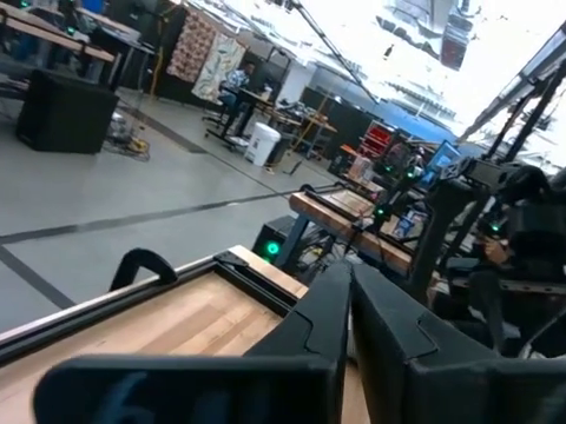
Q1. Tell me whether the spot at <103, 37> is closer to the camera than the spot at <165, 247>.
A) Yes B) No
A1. B) No

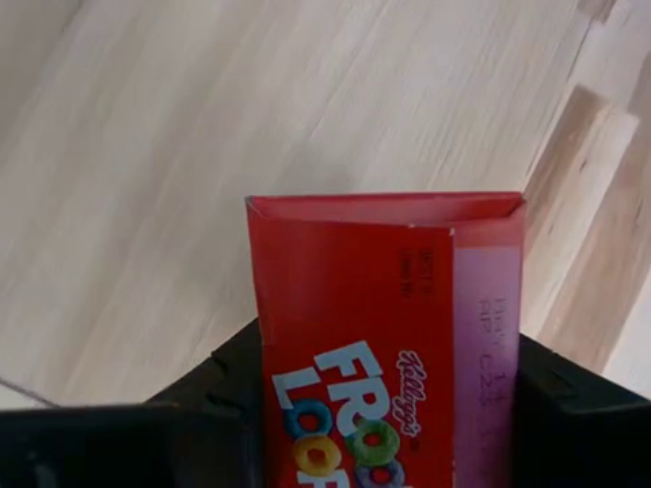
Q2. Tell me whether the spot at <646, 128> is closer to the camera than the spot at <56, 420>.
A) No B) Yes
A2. A) No

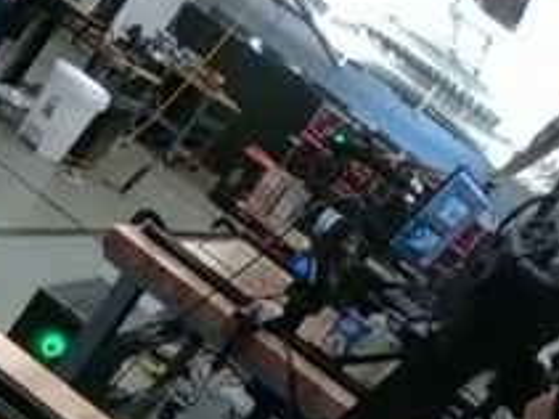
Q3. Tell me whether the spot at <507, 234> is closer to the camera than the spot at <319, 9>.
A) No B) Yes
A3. B) Yes

